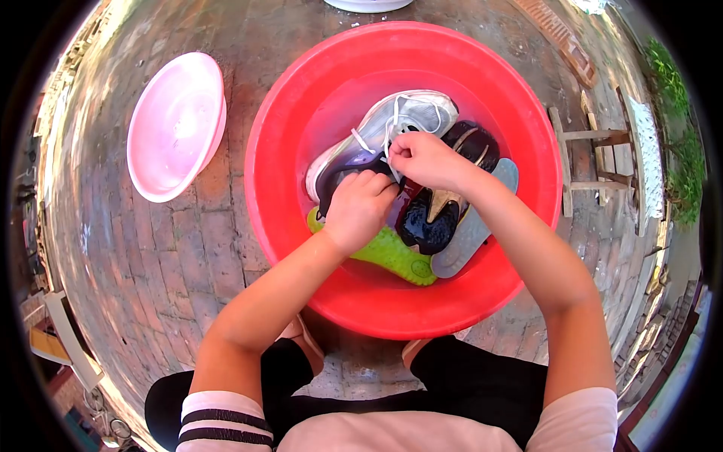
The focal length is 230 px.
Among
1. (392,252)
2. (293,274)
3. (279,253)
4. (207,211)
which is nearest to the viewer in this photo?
(293,274)

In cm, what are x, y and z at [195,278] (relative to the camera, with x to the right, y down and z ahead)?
(-49.1, 13.1, 53.5)

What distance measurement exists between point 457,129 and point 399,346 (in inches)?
21.65

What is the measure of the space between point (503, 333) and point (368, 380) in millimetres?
448

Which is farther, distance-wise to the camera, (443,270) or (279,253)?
(443,270)

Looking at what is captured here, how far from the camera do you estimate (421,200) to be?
0.376 meters

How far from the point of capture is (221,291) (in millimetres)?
548

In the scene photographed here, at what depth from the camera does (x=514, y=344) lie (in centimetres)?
59.0

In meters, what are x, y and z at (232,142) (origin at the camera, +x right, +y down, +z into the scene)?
(-0.314, -0.220, 0.461)

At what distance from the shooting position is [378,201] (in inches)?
11.53

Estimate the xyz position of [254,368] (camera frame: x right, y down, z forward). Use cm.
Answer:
(-13.7, 16.9, 23.1)

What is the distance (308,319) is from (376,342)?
0.632 ft

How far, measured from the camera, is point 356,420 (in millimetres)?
205

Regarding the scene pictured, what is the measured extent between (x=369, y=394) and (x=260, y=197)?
0.676 m

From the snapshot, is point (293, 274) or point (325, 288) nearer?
point (293, 274)

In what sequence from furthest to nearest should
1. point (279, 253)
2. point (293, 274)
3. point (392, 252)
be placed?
point (392, 252)
point (279, 253)
point (293, 274)

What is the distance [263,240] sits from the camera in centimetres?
32.1

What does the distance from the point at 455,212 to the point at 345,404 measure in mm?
488

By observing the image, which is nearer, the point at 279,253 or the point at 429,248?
the point at 279,253

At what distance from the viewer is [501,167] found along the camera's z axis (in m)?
0.397

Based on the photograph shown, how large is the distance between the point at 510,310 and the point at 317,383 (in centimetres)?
63.7

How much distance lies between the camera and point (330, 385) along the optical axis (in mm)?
613

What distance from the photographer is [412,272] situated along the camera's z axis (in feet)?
1.424
